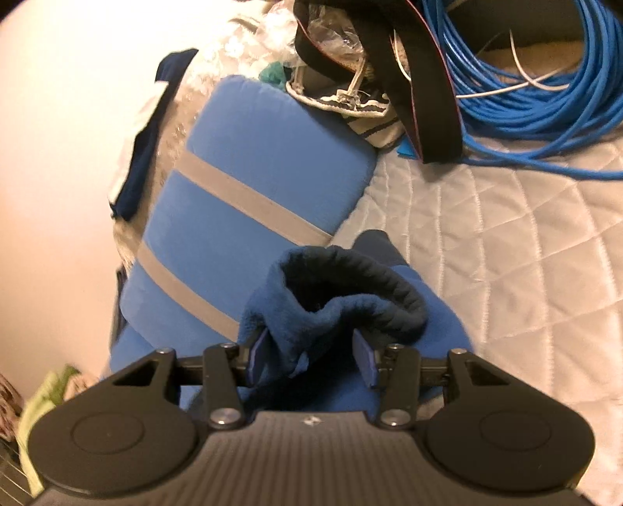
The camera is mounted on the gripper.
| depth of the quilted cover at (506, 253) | 0.163m |
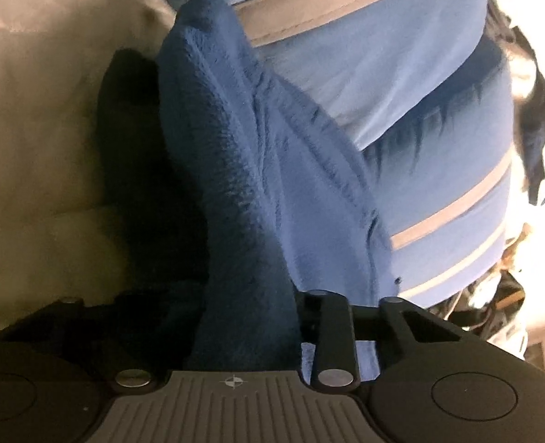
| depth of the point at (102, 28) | 0.141m |
